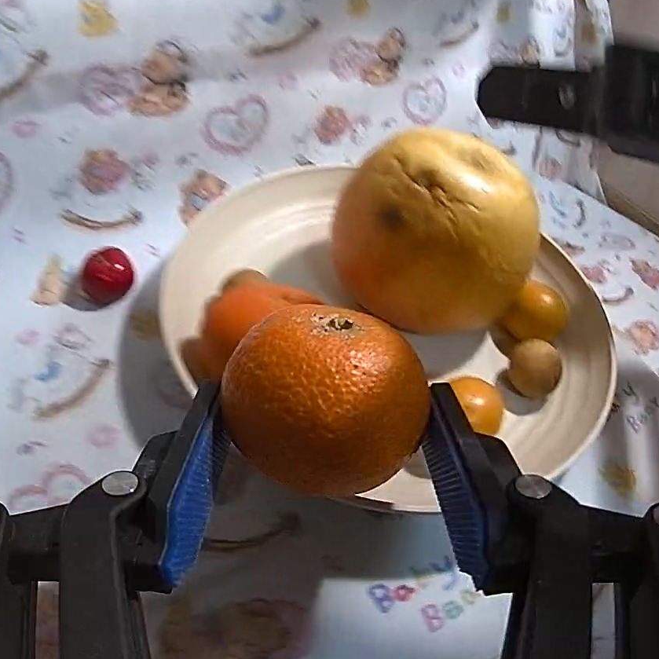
Q: Measuring each object's horizontal distance from the right edge of the image, which is closer, the large yellow fruit located at <434, 223> or the orange located at <325, 393>?
A: the large yellow fruit
Q: From the camera's view, the space between the small red fruit located at <108, 276> and the large yellow fruit located at <434, 223> lies on which side of the small red fruit located at <108, 276>, right or left?
A: right
Q: The small red fruit located at <108, 276> would linger in the frame longest under a pan in which direction, left or right?
A: left
